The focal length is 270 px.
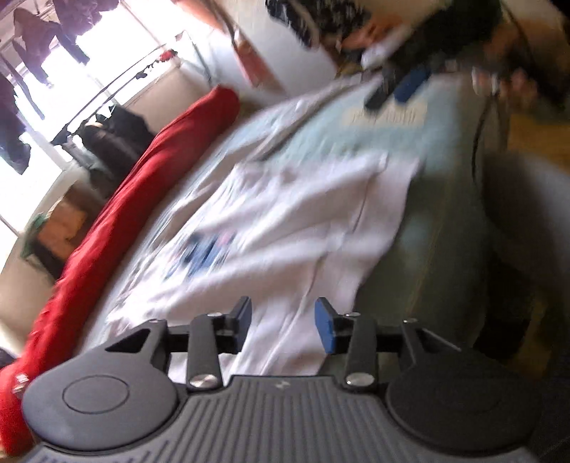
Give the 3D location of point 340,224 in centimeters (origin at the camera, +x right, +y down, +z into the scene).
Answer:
(6.3, -1.5, 27.9)

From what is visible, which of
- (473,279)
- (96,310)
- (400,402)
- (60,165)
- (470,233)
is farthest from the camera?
(60,165)

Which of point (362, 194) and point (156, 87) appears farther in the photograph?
point (156, 87)

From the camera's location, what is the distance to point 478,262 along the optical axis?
17.7 cm

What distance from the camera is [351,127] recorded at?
0.414m

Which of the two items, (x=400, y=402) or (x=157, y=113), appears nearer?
(x=400, y=402)

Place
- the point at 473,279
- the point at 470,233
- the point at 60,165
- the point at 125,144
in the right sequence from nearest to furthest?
1. the point at 473,279
2. the point at 470,233
3. the point at 125,144
4. the point at 60,165

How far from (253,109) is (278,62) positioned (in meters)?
0.720

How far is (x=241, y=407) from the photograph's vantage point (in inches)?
1.97

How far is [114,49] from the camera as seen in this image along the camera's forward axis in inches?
70.40

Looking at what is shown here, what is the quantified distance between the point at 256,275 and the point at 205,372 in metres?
0.235

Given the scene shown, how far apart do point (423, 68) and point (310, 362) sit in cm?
26.3

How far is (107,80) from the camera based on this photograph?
184.6cm

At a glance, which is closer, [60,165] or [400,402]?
[400,402]

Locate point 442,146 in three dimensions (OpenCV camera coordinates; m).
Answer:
(0.201, -0.116, 0.275)

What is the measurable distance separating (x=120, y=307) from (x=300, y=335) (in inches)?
18.97

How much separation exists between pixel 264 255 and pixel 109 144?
1522 mm

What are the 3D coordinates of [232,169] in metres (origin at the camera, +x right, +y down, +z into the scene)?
(-0.103, -0.144, 0.531)

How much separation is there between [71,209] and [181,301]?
5.584 feet

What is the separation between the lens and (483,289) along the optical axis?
0.162m

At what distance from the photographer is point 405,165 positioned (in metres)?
0.292

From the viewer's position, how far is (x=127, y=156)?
1.329 m

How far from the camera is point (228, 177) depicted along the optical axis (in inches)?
20.74
